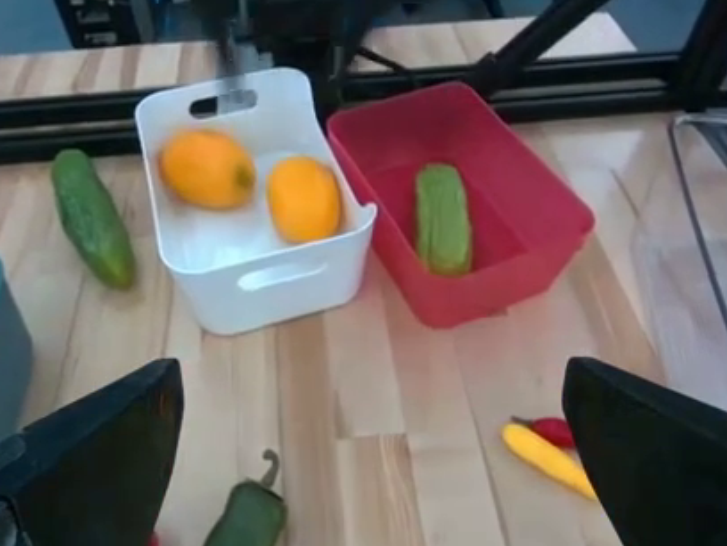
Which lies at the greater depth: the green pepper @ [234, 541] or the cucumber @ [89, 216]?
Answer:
That would be the cucumber.
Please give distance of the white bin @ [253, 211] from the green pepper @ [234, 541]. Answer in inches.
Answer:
It comes to 10.4 inches.
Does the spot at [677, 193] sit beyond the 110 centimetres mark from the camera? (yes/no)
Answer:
no
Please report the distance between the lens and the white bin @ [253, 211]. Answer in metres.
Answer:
The white bin @ [253, 211] sits about 0.472 metres away.
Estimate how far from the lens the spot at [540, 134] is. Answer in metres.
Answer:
Roughly 0.555 metres.
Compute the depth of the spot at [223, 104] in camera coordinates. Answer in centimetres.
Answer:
The depth is 47.7 centimetres.
